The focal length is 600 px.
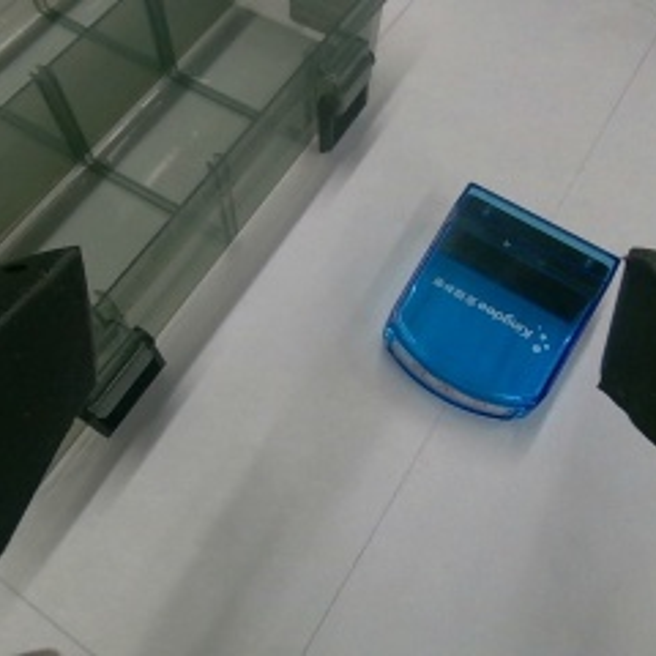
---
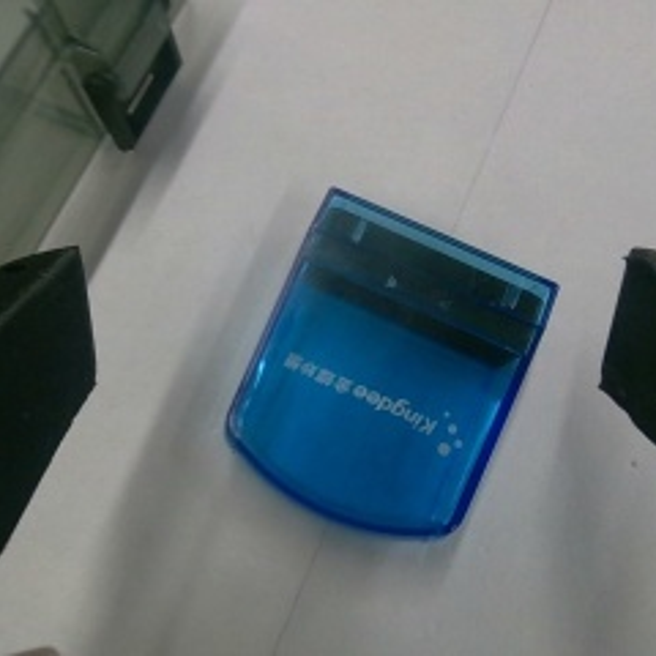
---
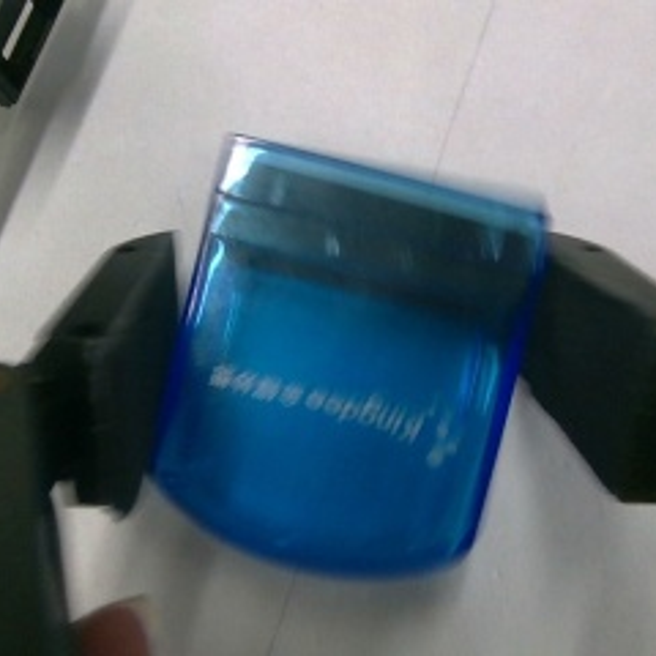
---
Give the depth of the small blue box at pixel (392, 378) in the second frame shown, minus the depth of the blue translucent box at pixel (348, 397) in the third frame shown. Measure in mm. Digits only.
28
